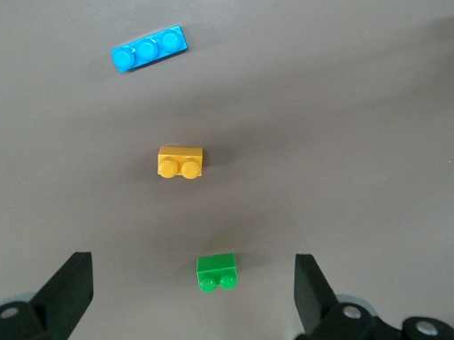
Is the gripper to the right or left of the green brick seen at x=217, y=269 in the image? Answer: left
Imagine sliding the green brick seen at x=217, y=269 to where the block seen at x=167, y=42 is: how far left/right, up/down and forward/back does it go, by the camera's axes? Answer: 6.2 centimetres to the left, 32.7 centimetres up, 11.4 centimetres back
